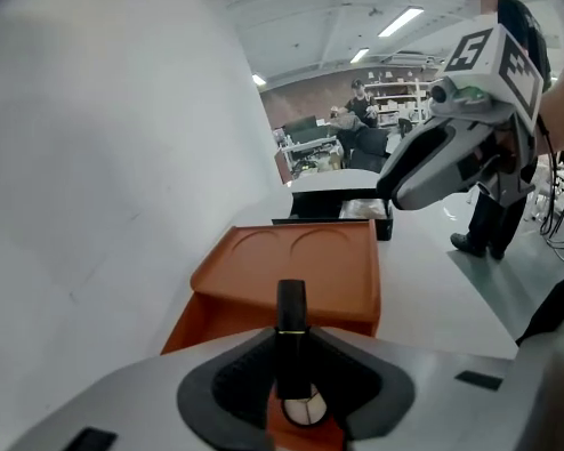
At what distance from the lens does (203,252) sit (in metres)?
0.435

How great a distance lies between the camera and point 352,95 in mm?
4083

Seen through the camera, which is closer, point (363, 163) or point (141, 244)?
point (141, 244)

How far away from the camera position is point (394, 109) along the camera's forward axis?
11.944ft

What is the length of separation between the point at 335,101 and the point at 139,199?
5.594m

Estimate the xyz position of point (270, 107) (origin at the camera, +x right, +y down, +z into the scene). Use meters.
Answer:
(-0.359, -3.392, 4.502)

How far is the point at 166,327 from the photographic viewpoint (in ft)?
0.871

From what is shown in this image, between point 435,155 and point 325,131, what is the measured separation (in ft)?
10.716

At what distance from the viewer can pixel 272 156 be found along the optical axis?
1387 mm

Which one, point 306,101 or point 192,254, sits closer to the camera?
point 192,254

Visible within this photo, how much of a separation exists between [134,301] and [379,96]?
5.739 meters

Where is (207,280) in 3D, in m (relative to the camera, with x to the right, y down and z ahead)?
(-0.105, 0.075, 0.221)

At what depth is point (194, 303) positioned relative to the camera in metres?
0.214

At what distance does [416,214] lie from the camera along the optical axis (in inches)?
12.04

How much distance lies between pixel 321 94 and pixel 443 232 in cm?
553.3

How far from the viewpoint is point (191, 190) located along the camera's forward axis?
0.439 meters

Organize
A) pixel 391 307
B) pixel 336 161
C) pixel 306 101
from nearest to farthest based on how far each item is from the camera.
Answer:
pixel 391 307
pixel 336 161
pixel 306 101

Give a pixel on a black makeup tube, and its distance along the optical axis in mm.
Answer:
(290, 337), 95 mm
